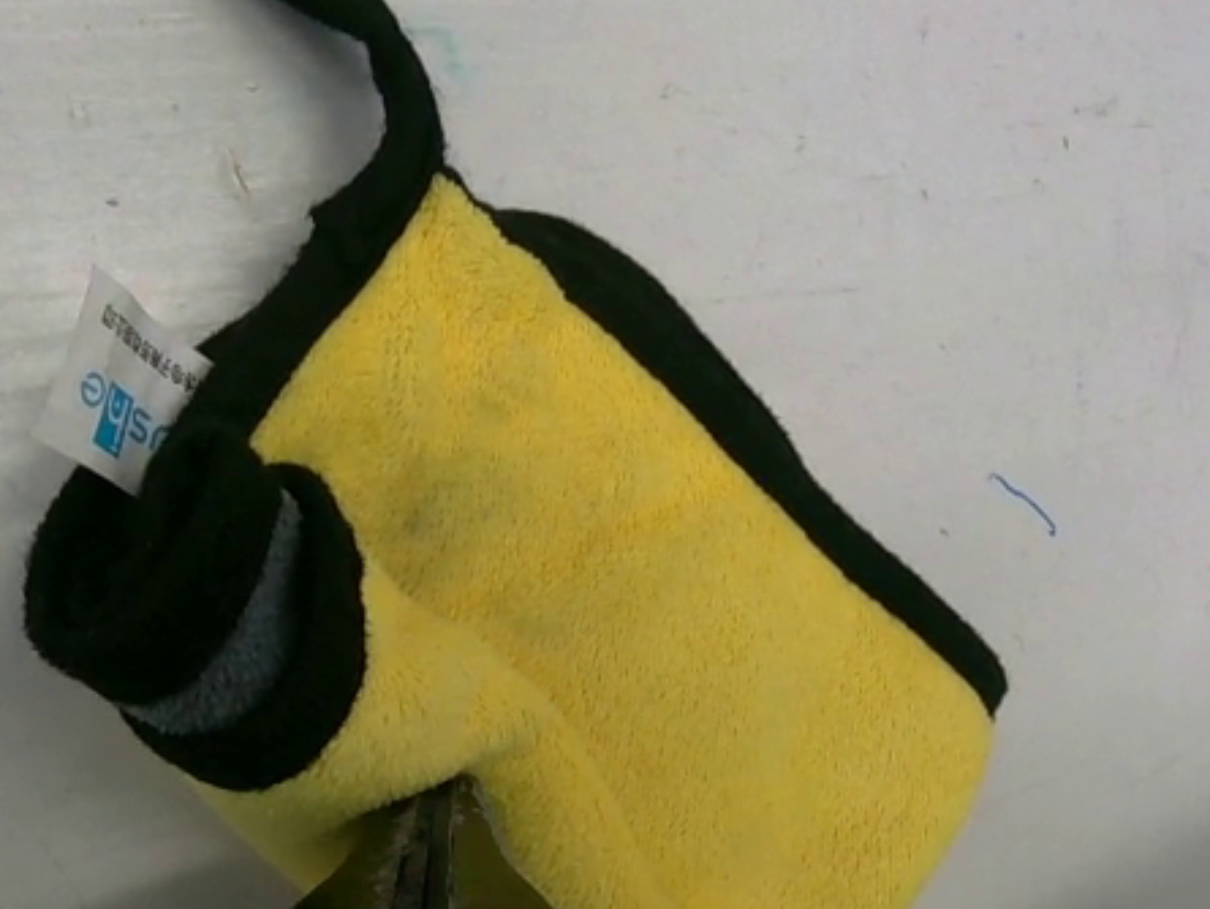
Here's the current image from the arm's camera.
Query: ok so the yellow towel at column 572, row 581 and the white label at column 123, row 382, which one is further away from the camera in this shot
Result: The yellow towel.
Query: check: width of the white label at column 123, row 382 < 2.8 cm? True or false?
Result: True.
